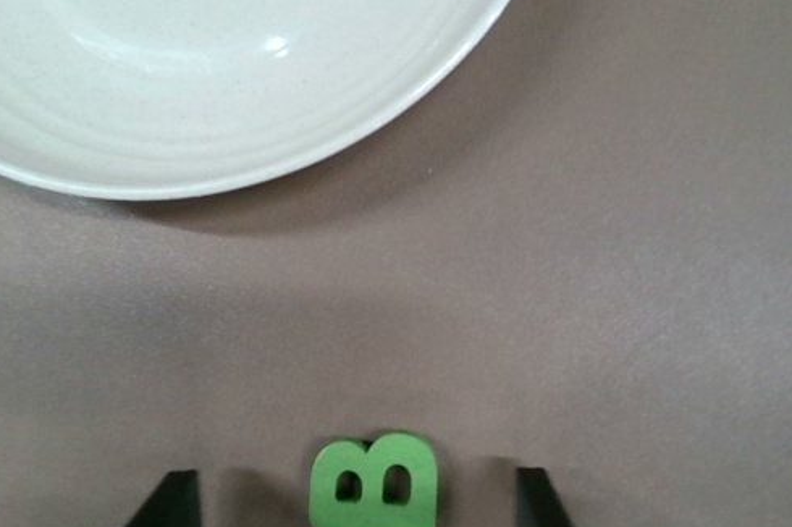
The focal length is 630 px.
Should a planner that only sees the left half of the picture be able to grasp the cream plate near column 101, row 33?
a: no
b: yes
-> b: yes
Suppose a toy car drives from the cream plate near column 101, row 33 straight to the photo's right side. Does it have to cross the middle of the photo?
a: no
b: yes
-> b: yes
